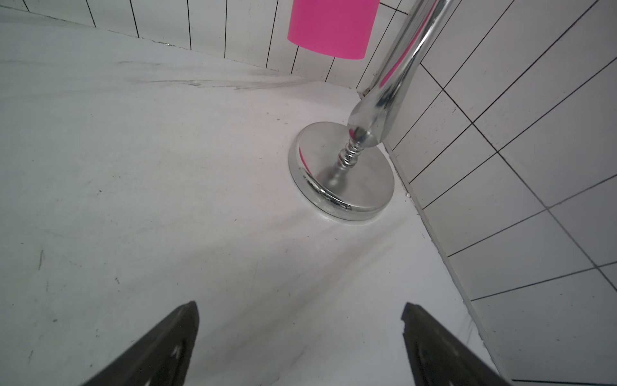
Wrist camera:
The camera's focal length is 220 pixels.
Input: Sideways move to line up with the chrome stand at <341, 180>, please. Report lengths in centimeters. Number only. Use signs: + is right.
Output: 4.8
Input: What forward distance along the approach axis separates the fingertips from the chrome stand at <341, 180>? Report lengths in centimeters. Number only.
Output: 17.7
